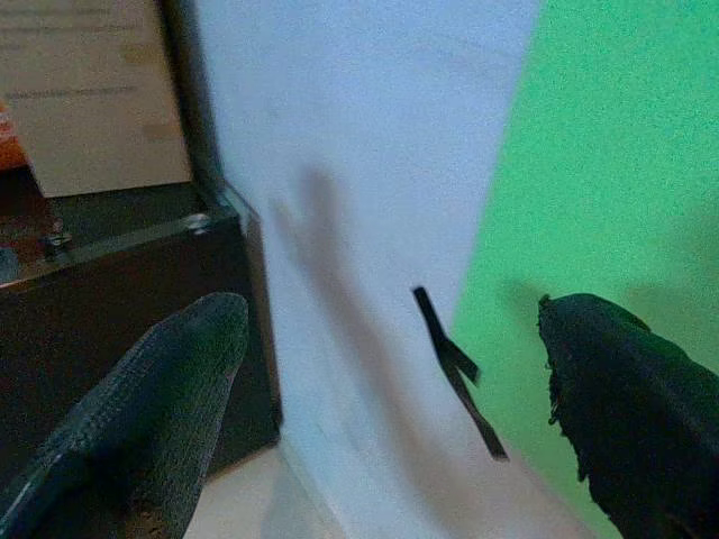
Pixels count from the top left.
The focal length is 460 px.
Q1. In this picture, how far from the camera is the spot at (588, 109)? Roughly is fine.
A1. approx. 0.16 meters

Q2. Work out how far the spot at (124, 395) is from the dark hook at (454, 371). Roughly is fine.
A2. approx. 0.25 meters

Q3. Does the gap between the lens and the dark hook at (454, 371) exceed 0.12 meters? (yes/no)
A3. yes

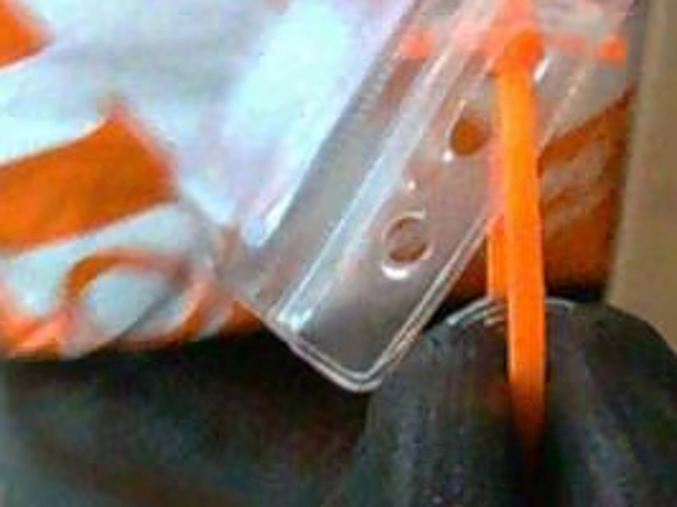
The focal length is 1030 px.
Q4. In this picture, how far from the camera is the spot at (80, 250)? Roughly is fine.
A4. approx. 0.38 meters

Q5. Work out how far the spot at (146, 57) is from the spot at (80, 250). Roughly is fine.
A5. approx. 0.08 meters

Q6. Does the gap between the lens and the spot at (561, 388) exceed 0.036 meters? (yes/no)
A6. yes

